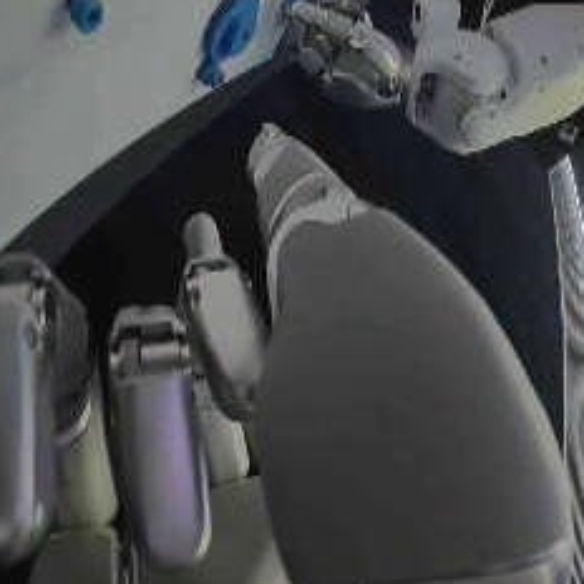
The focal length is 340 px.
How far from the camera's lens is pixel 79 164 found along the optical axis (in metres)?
0.21

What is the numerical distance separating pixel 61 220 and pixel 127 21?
0.15 m

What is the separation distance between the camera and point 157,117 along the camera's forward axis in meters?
0.27

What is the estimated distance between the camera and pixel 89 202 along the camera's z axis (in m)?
0.27

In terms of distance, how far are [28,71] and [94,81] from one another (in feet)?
0.18

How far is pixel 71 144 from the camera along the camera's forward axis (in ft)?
0.60

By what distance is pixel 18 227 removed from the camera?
0.18 metres

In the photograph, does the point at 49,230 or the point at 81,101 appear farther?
the point at 49,230

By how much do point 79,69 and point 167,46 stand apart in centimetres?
8.0

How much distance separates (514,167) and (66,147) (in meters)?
2.31

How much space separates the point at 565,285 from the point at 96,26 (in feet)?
7.12

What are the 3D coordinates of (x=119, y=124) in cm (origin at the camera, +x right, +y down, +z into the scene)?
(-12.9, -9.8, 22.1)

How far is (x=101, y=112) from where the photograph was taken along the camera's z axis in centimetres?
19.1

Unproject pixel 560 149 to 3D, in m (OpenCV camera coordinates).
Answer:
(2.165, -0.904, 2.122)

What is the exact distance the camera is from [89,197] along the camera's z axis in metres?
0.27

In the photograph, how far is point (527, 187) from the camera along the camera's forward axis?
70.84 inches

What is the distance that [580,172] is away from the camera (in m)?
1.93

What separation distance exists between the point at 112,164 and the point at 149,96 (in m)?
0.07

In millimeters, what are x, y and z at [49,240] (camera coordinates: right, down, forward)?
(-203, -32, 240)
